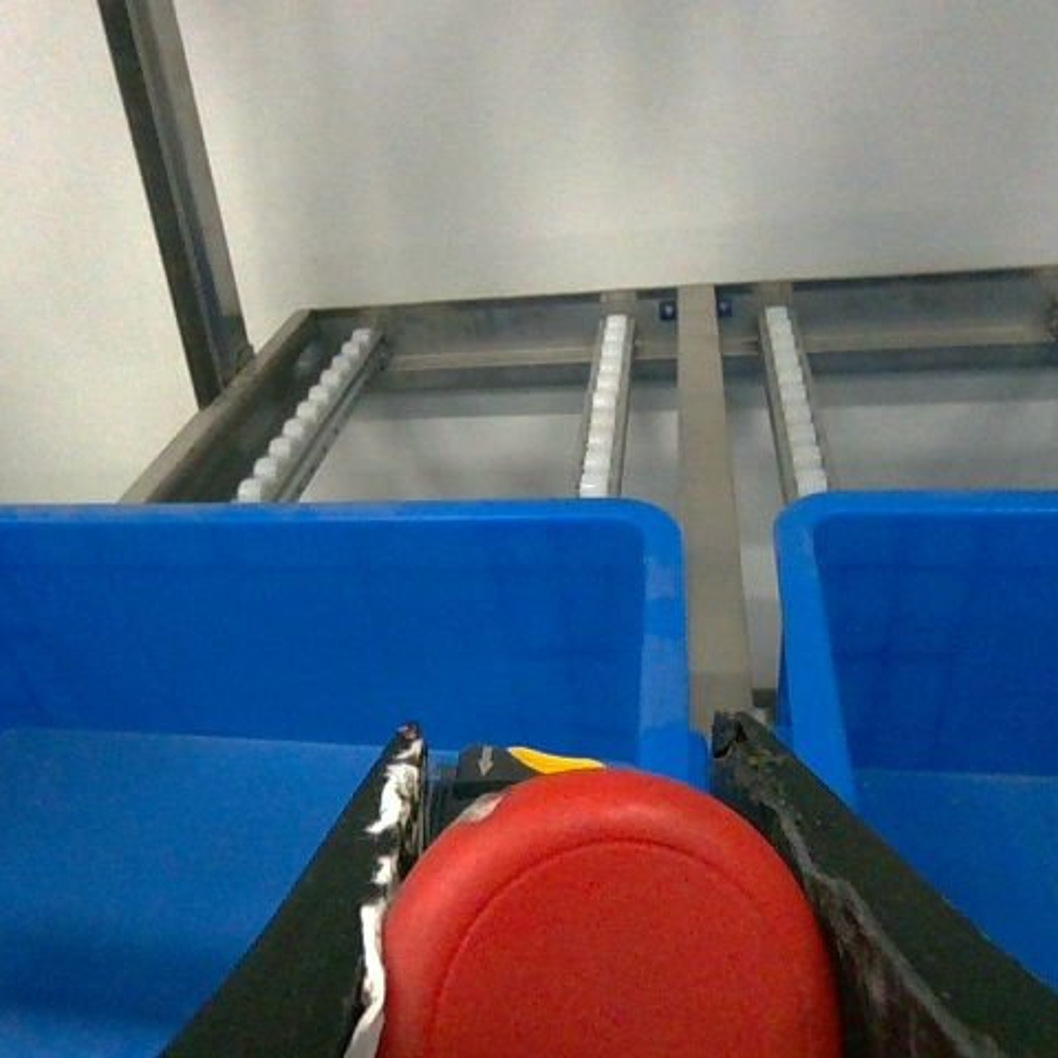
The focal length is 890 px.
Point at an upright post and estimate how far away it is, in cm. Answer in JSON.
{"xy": [179, 199], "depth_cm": 81.5}
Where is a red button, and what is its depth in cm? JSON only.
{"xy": [609, 929], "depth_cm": 6.6}
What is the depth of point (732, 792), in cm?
9.3
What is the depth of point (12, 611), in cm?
46.8
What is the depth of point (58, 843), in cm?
46.3
